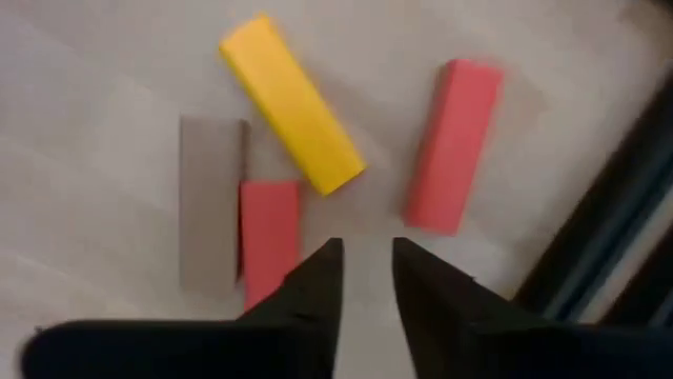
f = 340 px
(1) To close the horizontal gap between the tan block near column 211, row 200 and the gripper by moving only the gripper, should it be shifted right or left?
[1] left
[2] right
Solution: [1] left
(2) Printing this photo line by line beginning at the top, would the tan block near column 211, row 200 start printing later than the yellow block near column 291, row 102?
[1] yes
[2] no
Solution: [1] yes
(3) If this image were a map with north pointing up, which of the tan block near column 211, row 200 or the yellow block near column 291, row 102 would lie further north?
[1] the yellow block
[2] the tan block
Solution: [1] the yellow block
